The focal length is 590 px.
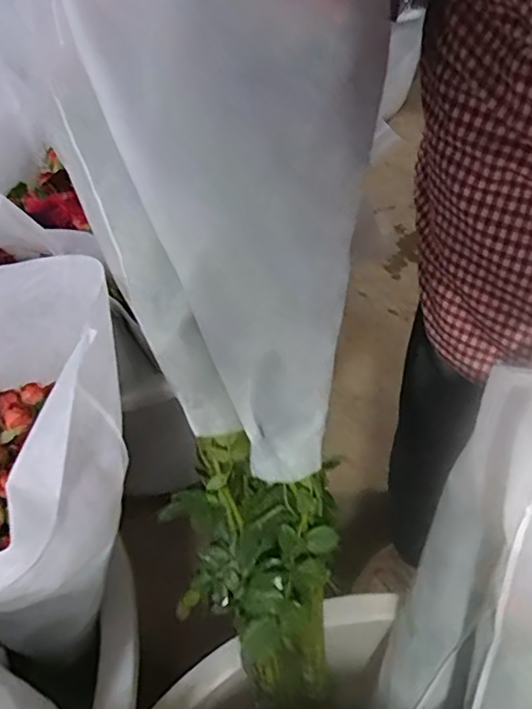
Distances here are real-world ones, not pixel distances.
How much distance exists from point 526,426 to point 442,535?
5.61 inches

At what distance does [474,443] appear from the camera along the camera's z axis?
17.23 inches

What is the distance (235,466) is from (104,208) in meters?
0.224

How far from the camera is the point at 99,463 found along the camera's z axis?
15.22 inches

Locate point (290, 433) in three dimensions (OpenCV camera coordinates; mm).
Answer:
(19, 57, 433)

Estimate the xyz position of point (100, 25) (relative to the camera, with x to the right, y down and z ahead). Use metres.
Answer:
(-0.084, -0.168, 0.294)

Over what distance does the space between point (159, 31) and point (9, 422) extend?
0.275m

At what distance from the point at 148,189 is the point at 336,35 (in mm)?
132

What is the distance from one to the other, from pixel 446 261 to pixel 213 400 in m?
0.278

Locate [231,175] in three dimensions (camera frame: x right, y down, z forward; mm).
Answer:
(-18, -93, 300)

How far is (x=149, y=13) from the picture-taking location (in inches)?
10.84

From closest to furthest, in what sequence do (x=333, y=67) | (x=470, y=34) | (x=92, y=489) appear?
(x=333, y=67), (x=92, y=489), (x=470, y=34)

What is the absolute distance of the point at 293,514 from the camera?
1.477 feet

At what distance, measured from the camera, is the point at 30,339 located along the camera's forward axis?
42.6cm

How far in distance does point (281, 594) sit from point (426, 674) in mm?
150

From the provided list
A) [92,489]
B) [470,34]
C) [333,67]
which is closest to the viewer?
[333,67]

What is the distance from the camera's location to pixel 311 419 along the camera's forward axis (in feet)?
1.435

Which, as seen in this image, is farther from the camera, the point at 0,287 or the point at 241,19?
the point at 0,287

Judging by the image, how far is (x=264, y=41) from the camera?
262mm

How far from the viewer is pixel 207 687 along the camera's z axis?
52.4 cm

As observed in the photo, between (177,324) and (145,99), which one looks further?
(177,324)

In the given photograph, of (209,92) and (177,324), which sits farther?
(177,324)

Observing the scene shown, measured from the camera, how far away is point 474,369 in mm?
614
